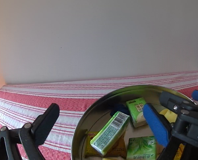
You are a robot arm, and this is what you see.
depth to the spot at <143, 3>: 21.3 cm.
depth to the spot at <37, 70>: 35.4 cm.
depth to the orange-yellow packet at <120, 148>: 16.3 cm.
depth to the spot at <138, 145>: 14.7 cm.
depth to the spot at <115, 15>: 24.5 cm.
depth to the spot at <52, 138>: 20.9 cm.
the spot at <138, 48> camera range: 30.1 cm.
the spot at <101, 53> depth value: 31.6 cm.
